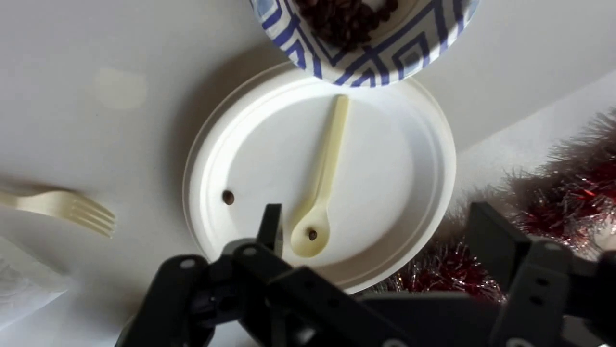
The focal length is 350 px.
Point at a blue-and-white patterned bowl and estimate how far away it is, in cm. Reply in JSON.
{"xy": [411, 39], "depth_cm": 23.2}
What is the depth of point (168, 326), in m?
0.084
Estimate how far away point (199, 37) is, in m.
0.231
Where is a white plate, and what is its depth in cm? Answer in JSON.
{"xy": [255, 147], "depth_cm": 27.4}
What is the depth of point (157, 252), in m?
0.301
